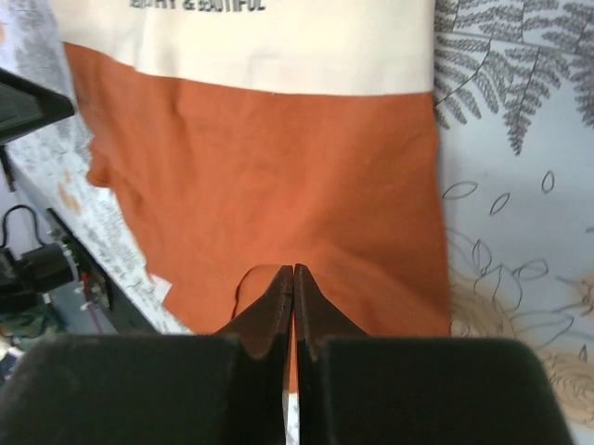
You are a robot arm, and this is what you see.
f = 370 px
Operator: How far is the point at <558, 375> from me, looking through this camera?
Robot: 124 mm
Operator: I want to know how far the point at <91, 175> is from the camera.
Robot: 342 mm
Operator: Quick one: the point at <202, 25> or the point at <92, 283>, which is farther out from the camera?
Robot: The point at <92, 283>
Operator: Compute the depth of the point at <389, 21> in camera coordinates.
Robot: 121 mm
